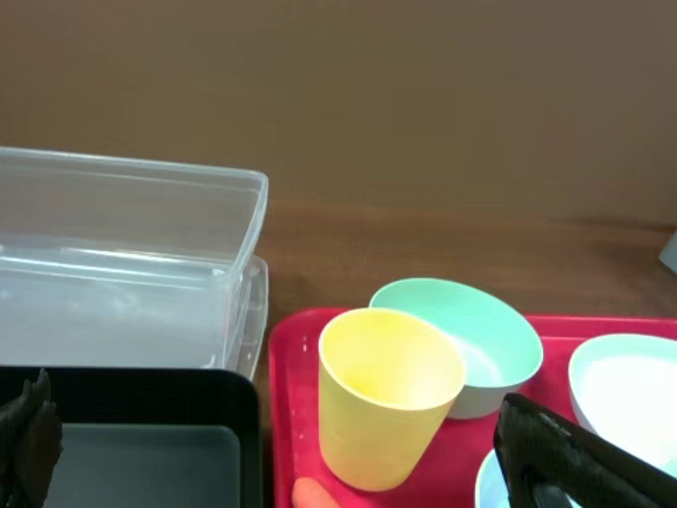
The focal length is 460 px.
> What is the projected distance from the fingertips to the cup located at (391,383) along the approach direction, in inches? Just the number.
5.9
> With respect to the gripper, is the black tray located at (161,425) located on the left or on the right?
left
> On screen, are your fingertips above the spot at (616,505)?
yes
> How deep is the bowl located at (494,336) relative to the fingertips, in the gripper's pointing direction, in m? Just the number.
0.230
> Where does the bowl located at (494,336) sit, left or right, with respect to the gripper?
right
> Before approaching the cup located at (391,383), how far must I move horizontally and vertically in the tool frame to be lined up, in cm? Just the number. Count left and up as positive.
-7.2, -12.3
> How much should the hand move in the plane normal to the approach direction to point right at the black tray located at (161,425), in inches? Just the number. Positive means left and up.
2.9, -6.0
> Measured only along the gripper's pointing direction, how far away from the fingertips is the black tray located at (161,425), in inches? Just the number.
5.6
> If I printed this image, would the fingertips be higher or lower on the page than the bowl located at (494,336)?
lower
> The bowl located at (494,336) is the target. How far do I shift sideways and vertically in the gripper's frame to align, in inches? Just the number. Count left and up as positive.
-6.9, -5.8
